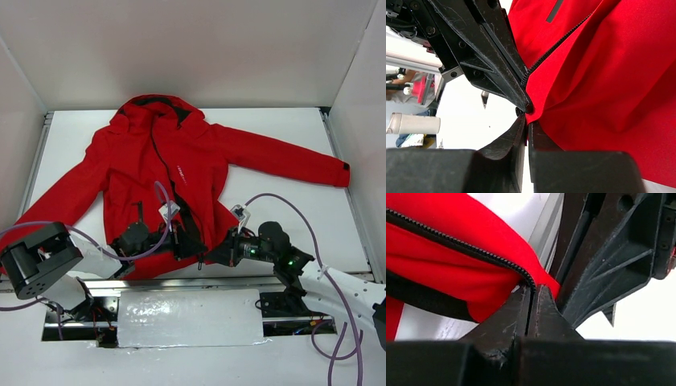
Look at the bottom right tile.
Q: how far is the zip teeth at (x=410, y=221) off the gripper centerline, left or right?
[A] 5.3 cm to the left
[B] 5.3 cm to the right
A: A
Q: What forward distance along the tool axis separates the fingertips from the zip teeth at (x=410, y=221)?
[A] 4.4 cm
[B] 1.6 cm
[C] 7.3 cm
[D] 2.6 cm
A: B
